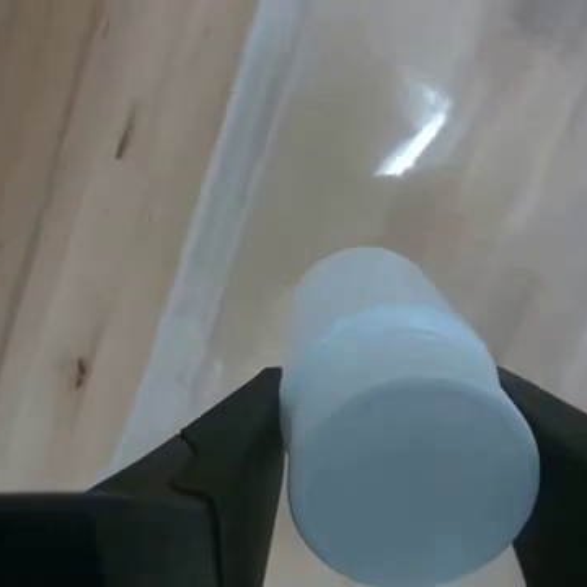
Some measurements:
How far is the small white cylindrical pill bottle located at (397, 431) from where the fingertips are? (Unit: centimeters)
The gap between the jaw tips and the small white cylindrical pill bottle located at (397, 431) is about 4 centimeters.

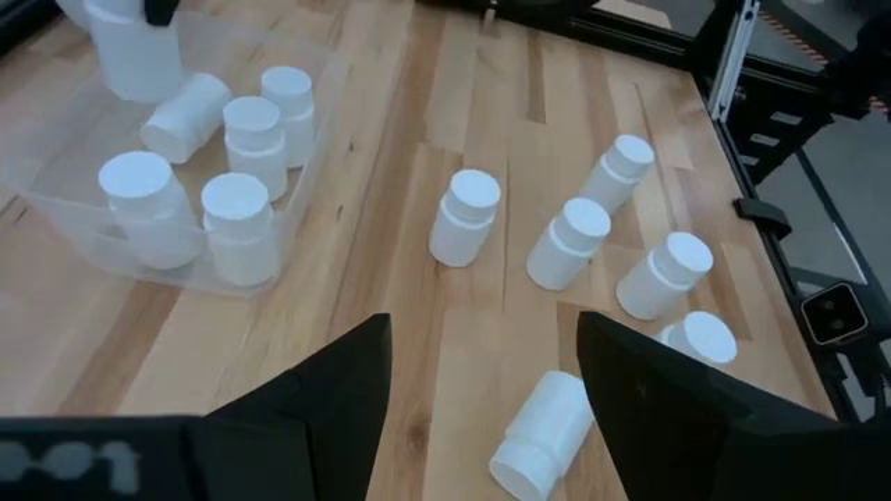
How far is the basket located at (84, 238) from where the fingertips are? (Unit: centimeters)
The gap between the jaw tips and the basket located at (84, 238) is about 27 centimeters.

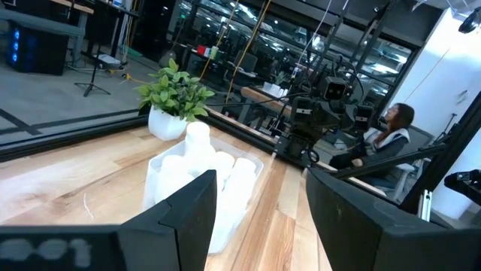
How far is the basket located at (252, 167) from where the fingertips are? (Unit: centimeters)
The gap between the jaw tips and the basket located at (252, 167) is about 32 centimeters.

